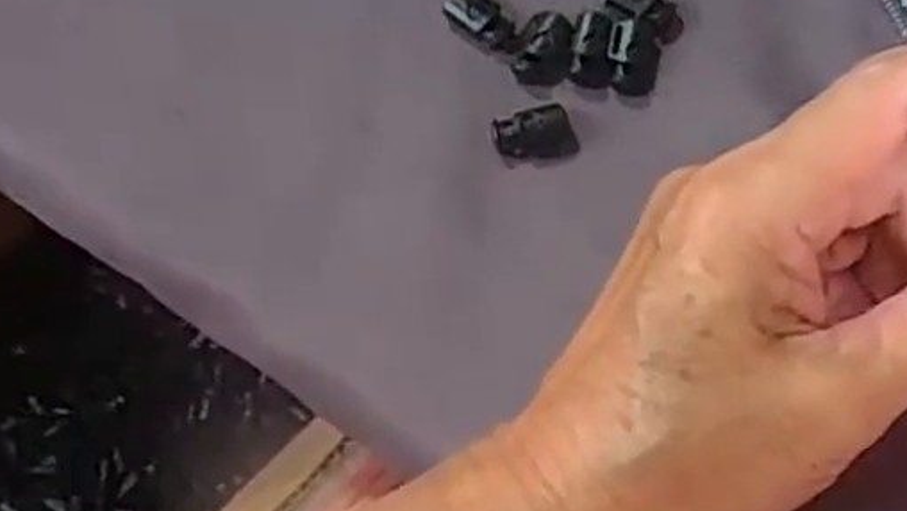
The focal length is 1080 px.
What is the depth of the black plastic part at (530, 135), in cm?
29.6
